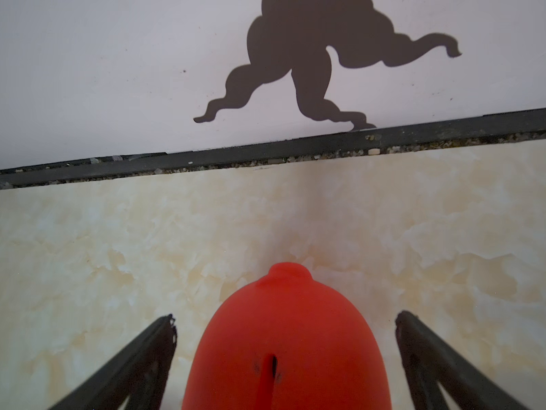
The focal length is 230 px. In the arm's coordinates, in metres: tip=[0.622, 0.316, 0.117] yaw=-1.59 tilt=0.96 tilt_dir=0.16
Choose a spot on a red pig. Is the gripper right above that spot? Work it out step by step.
Red pig: pixel (285, 329)
Spot straight below the gripper: (285, 328)
Gap right in the image ≈ 0.000 m
Gap up in the image ≈ 0.000 m
Image right, in the arm's axes = (cos(yaw), sin(yaw)) = (cos(-1.59), sin(-1.59)) = (-0.019, -1.000)
Image up, in the arm's axes = (-sin(yaw), cos(yaw)) = (1.000, -0.019)
Move = gap right * image right + gap up * image up = 0.000 * (-0.019, -1.000) + 0.000 * (1.000, -0.019) = (0.000, 0.000) m
New position = tip + move = (0.622, 0.316) + (0.000, 0.000) = (0.622, 0.316) m
Distance to move = sqrt(0.000^2 + 0.000^2) = 0.000 m
Lined up (within 0.02 m)? 0.000 < 0.02, so yes
